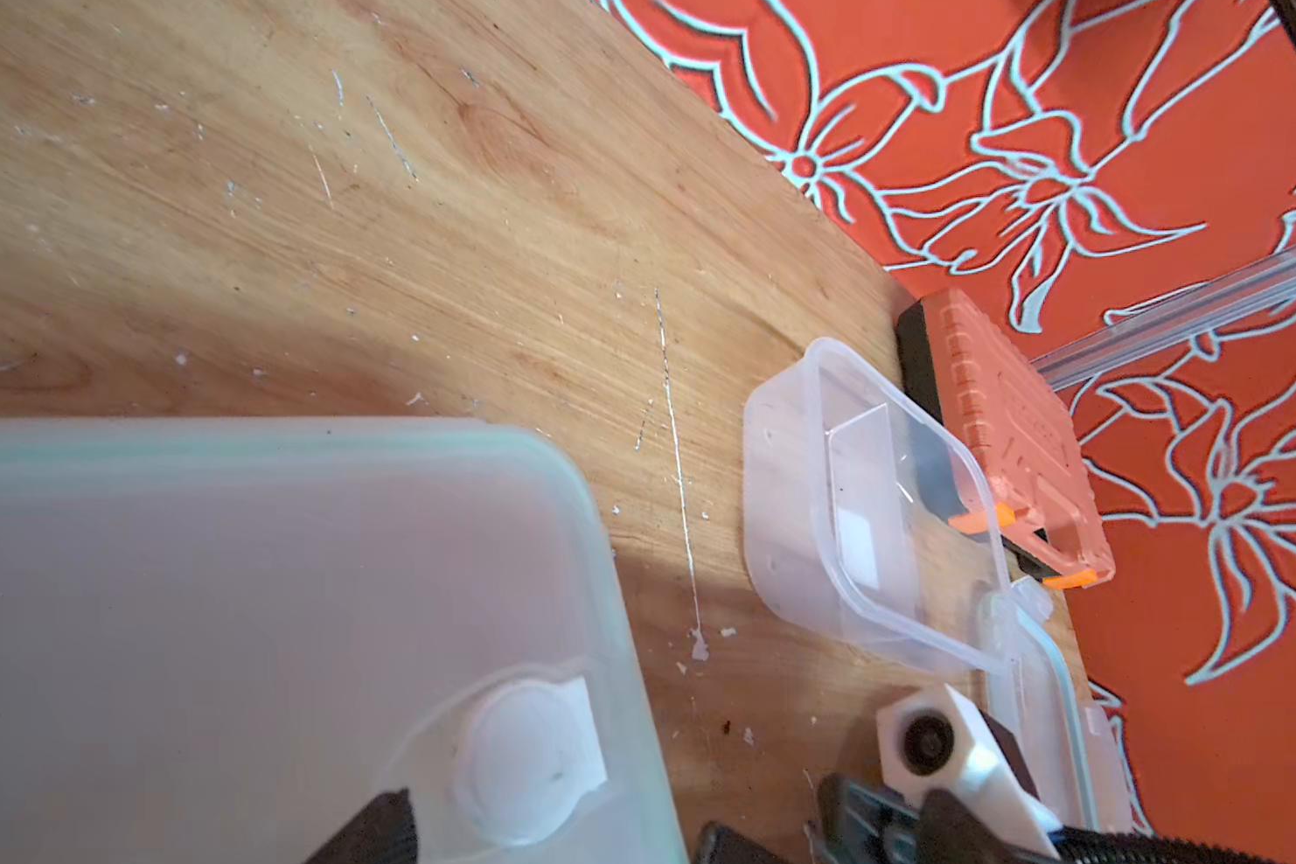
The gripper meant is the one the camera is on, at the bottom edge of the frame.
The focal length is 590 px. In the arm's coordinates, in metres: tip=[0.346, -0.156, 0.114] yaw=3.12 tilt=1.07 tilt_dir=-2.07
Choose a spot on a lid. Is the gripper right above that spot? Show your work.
Lid: pixel (147, 638)
Where the gripper would land: (418, 802)
Gap right in the image: about -0.070 m
Gap up in the image: about 0.034 m
Image right, in the arm's axes = (cos(yaw), sin(yaw)) = (cos(3.12), sin(3.12)) = (-1.000, 0.022)
Image up, in the arm's axes = (-sin(yaw), cos(yaw)) = (-0.022, -1.000)
Move = gap right * image right + gap up * image up = -0.070 * (-1.000, 0.022) + 0.034 * (-0.022, -1.000) = (0.069, -0.036) m
Goal = tip + move = (0.346, -0.156) + (0.069, -0.036) = (0.415, -0.192) m
Length of the move = sqrt(0.069^2 + (-0.036)^2) = 0.078 m
Lined up (within 0.02 m)? 0.078 >= 0.02, so no
